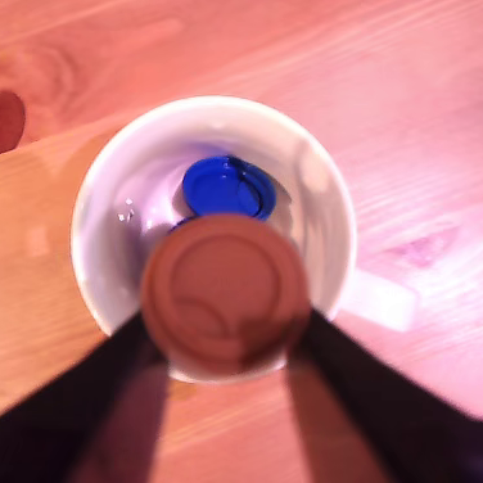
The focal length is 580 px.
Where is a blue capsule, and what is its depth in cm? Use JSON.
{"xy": [228, 189], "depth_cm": 23.5}
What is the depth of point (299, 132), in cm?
17.2
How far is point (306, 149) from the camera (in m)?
0.175
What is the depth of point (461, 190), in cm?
24.6
